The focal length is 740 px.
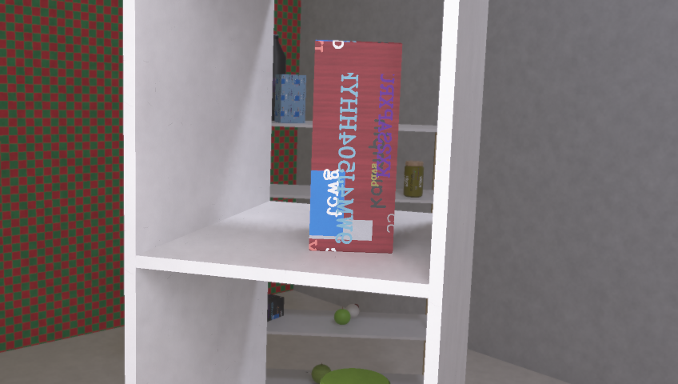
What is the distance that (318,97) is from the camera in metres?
0.553

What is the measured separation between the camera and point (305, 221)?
2.275 ft

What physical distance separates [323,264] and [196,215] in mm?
152

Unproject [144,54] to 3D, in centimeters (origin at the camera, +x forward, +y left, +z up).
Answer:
(52.6, 13.8, 9.8)

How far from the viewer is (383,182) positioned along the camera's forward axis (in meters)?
0.562

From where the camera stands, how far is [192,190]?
618 millimetres

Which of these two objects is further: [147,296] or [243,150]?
[243,150]

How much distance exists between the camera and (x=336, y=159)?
56.0 cm

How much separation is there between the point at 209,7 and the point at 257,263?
0.235 m

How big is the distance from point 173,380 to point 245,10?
1.122ft

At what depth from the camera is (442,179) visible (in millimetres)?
472

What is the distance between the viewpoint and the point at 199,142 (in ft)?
2.050

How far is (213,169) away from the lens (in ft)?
2.156

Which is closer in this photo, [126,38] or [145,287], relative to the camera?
[126,38]

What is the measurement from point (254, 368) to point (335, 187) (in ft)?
1.036

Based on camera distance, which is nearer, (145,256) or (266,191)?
(145,256)

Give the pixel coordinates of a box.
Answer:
(354, 146)

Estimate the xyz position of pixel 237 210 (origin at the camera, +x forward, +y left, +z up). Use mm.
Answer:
(719, 98, -18)
